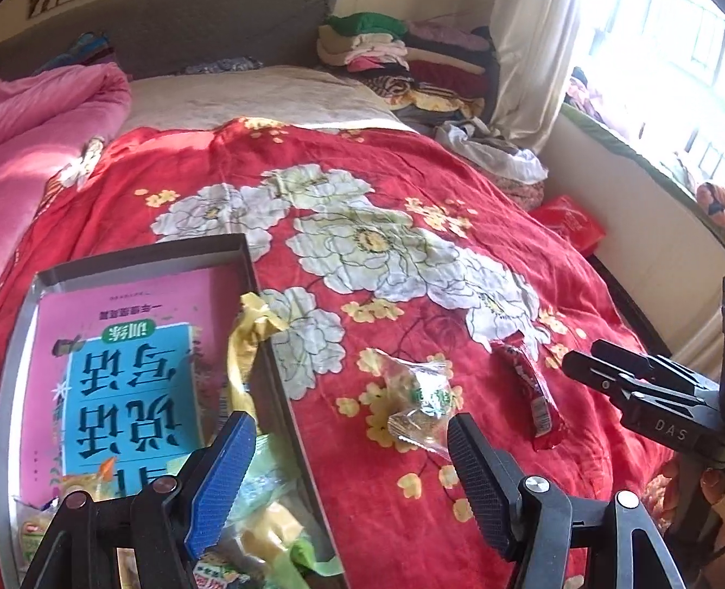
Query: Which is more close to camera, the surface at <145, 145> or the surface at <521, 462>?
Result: The surface at <521, 462>.
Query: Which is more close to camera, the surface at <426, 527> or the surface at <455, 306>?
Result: The surface at <426, 527>.
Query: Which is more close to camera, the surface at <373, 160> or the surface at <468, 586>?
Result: The surface at <468, 586>.
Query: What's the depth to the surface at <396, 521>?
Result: 17.2 cm.
